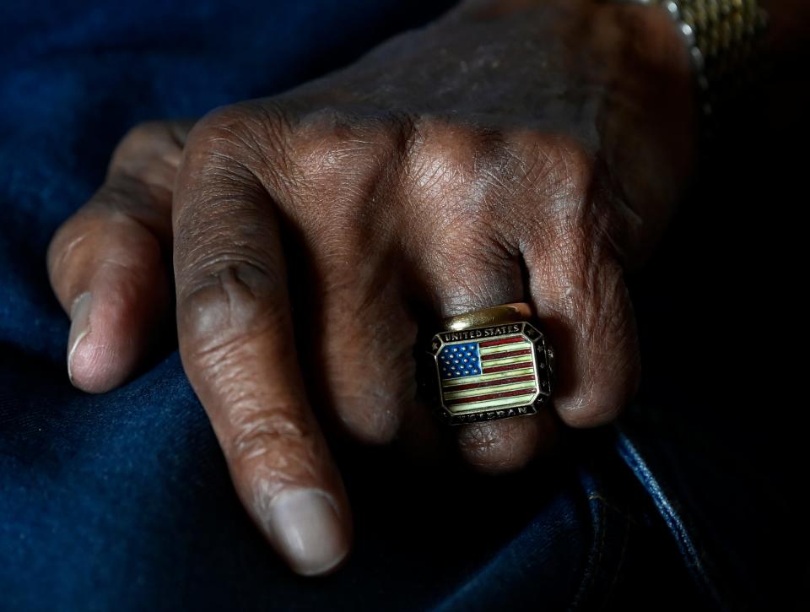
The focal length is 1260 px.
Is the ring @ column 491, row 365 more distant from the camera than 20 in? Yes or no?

no

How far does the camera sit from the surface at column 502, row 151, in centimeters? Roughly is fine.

It's roughly 23 cm from the lens.

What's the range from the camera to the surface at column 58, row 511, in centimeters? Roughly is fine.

Depth: 20 cm.

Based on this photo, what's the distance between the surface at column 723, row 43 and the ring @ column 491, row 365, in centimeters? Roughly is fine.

Best guess: 12 cm.

